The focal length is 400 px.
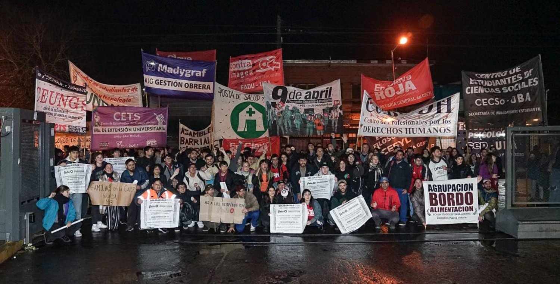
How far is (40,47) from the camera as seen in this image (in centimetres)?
2427

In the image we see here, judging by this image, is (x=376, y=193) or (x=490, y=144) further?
(x=490, y=144)

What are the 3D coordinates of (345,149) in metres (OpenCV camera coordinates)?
(1.88, 0.23, 11.58)

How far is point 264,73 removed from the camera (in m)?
13.9

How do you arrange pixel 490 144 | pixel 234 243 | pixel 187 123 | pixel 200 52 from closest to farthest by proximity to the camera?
pixel 234 243 → pixel 490 144 → pixel 200 52 → pixel 187 123

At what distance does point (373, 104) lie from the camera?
418 inches

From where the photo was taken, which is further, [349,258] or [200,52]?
[200,52]

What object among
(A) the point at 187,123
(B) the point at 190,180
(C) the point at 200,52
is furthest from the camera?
(A) the point at 187,123

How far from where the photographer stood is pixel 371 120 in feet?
34.4

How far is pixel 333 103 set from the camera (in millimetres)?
11672

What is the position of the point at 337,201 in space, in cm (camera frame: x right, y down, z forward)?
(129, 133, 898)

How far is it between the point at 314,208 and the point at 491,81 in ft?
18.9

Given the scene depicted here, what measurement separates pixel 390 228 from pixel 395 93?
4604 mm

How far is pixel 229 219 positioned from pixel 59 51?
21.8m

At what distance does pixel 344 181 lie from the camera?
29.3 feet

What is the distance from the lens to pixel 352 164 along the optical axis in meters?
9.59

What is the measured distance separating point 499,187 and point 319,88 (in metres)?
5.32

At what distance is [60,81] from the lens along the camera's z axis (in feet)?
29.5

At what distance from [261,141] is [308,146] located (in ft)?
7.07

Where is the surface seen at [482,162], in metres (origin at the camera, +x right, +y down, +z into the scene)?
(5.09, 0.52, 10.09)

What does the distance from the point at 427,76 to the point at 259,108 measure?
5.05m

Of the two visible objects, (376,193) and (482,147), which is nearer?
(376,193)

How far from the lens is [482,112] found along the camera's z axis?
1012 centimetres
